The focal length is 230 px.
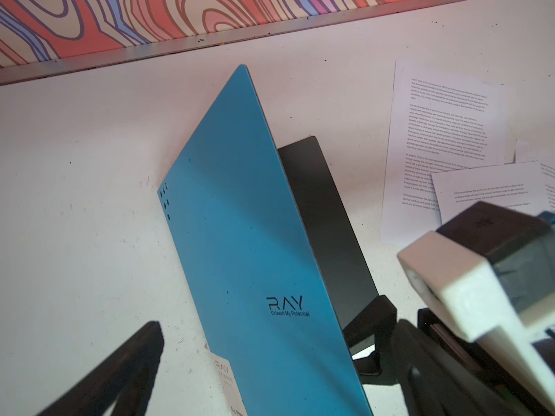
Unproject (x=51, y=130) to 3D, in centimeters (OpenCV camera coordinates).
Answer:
(-32.1, -10.3, 32.2)

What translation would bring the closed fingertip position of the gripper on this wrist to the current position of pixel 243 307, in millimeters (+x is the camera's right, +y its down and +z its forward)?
(-27, 31, 109)

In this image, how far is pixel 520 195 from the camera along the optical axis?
1.332ft

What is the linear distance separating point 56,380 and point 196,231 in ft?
0.879

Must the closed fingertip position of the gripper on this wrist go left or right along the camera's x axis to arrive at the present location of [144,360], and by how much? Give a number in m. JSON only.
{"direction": "left", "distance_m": 0.045}

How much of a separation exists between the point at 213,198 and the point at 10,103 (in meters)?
0.367

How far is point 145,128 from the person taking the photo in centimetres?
33.8

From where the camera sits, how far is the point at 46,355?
29.2 centimetres

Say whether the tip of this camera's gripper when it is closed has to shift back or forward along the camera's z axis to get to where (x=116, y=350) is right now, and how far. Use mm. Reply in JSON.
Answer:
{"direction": "back", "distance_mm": 20}

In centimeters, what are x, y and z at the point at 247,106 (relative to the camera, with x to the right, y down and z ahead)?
(-1.8, -5.7, 13.9)

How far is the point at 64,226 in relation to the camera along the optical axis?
0.311 metres

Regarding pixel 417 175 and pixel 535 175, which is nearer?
pixel 417 175

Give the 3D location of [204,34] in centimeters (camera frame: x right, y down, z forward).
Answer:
(-12.2, -27.2, 38.3)

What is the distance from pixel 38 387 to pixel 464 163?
0.687 metres

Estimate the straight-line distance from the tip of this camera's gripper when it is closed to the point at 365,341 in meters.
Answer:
0.109

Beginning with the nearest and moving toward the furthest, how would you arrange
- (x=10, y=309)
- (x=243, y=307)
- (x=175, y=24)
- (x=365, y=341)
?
(x=365, y=341) → (x=243, y=307) → (x=10, y=309) → (x=175, y=24)

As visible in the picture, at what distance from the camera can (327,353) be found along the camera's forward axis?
135 mm

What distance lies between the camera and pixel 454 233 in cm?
9.9

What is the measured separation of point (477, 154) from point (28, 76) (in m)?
0.717

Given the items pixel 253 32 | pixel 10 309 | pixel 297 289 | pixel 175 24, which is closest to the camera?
pixel 297 289

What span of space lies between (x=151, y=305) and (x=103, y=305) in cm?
6.1

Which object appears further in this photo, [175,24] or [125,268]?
[175,24]

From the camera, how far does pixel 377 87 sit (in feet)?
1.295

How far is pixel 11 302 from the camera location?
29.3 centimetres

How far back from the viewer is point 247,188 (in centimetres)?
15.5

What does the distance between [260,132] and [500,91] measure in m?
0.528

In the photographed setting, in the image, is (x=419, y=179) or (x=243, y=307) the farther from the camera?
(x=419, y=179)
